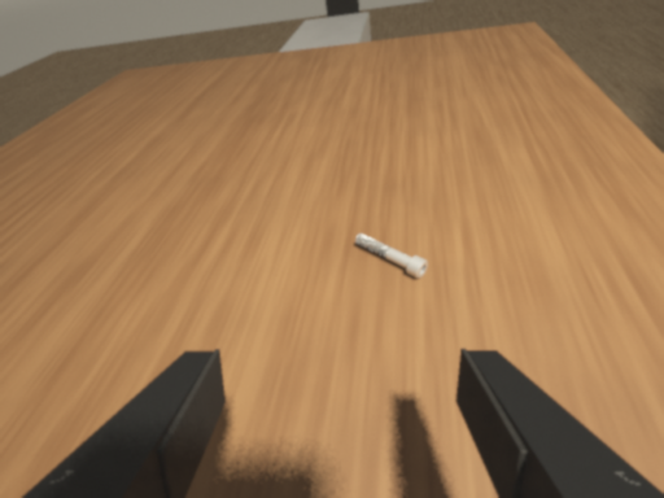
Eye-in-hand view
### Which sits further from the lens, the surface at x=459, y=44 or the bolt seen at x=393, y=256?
the surface at x=459, y=44

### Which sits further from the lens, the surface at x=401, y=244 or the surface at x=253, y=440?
the surface at x=401, y=244

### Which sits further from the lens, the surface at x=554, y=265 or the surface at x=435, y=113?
the surface at x=435, y=113

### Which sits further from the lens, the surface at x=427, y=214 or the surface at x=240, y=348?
the surface at x=427, y=214

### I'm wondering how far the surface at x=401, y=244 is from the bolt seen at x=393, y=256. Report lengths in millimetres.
approximately 17 mm

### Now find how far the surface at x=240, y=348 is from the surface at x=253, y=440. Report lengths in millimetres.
approximately 40 mm

